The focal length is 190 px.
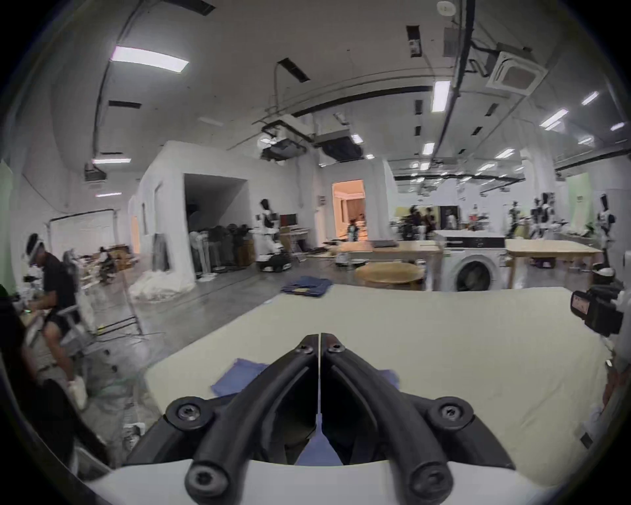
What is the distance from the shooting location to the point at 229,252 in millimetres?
4738

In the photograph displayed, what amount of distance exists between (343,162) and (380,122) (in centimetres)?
282.9

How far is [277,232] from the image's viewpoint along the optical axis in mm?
3938

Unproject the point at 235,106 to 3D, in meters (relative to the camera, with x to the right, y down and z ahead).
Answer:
(-2.610, -4.796, 4.504)

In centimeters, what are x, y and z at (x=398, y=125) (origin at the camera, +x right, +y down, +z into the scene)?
(357.6, -554.1, 642.0)

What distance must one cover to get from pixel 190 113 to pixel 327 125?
17.130 feet

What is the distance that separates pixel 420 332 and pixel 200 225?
6.50 m

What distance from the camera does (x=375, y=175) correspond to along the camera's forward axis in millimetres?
5748

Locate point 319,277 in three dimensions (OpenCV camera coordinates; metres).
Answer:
(0.060, 0.432, 3.314)

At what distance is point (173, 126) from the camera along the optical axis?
381.0 cm

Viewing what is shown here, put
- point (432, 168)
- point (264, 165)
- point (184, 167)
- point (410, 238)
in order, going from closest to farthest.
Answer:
point (410, 238) → point (184, 167) → point (264, 165) → point (432, 168)

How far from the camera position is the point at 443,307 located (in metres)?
0.73

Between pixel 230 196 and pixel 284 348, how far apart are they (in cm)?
537.3

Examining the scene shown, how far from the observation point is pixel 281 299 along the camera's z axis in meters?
1.01

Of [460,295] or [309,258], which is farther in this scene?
[309,258]

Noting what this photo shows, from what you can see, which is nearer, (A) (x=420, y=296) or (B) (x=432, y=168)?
(A) (x=420, y=296)

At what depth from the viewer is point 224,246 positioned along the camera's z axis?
466.2 centimetres

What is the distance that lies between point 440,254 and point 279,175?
549.5 centimetres

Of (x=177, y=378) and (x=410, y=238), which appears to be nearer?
(x=177, y=378)

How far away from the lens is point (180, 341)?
4.852ft

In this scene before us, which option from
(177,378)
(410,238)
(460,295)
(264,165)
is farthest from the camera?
(264,165)

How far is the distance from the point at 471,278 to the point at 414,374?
4.120ft

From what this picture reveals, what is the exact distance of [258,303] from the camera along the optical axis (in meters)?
2.38
